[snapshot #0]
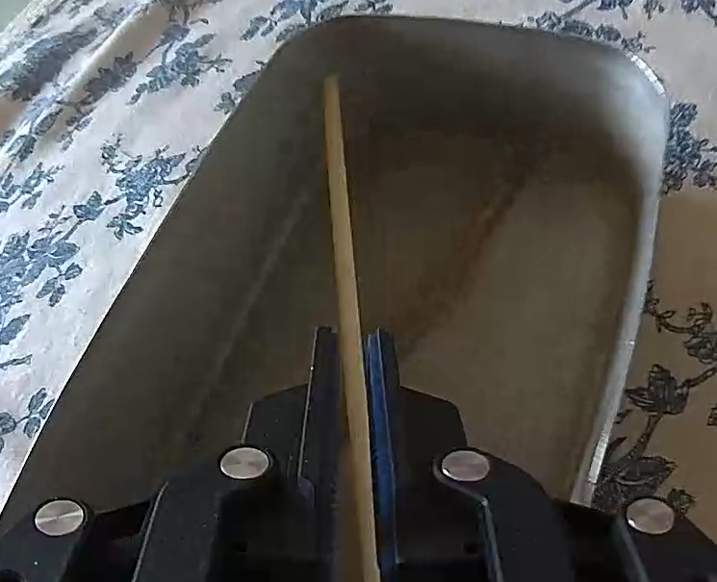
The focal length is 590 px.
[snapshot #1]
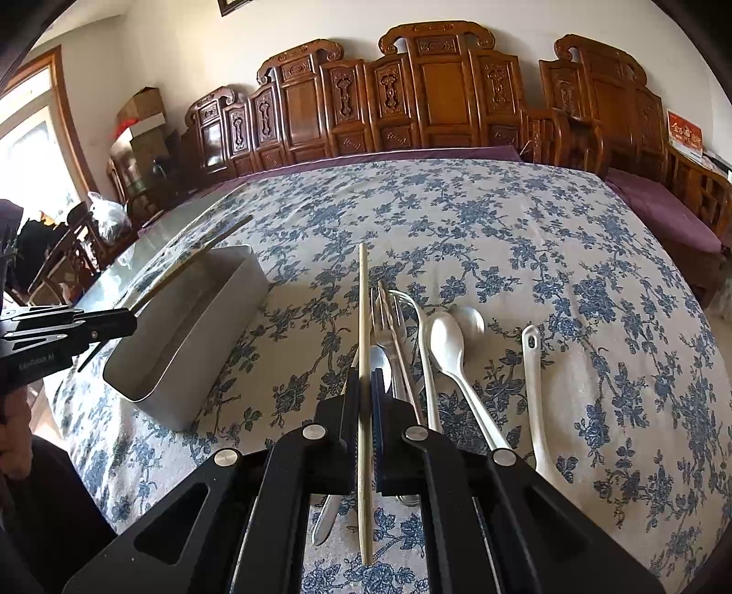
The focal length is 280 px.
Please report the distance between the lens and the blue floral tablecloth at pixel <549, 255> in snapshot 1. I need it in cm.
roughly 26.7 centimeters

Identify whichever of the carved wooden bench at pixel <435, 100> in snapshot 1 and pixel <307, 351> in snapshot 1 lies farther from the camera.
the carved wooden bench at pixel <435, 100> in snapshot 1

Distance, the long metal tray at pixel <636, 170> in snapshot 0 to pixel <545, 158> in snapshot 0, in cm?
roughly 3.6 centimeters

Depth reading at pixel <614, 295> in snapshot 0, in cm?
roughly 17.0 centimeters

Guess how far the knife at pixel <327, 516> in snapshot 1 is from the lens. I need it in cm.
roughly 13.6 centimeters

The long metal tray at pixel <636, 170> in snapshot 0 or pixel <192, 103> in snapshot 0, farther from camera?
pixel <192, 103> in snapshot 0

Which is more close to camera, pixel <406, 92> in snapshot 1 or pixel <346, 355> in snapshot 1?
pixel <346, 355> in snapshot 1

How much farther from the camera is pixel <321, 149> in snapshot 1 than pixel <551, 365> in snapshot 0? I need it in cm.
107.7 centimeters

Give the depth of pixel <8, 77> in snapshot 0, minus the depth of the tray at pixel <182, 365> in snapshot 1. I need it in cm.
12.1 centimeters

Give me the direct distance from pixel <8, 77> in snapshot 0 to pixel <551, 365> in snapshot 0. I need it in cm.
roughly 35.0 centimeters

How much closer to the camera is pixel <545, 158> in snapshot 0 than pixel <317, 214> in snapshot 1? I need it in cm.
24.7 centimeters

